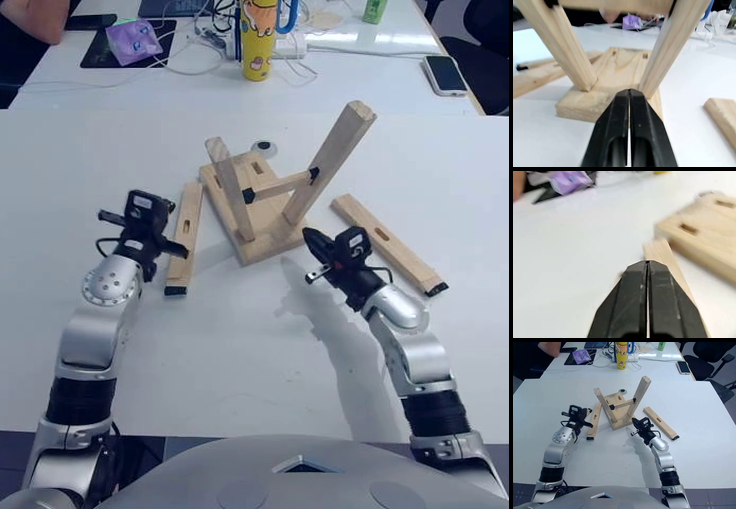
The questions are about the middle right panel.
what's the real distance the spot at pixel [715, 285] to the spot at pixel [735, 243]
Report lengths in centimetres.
5.6 centimetres
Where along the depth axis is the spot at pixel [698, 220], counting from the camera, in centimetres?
21.9 centimetres
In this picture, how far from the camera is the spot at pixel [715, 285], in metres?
0.159 metres
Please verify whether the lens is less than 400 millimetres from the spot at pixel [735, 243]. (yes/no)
Yes
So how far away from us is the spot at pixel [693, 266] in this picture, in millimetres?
188 millimetres
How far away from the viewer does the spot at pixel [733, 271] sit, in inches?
5.9 inches
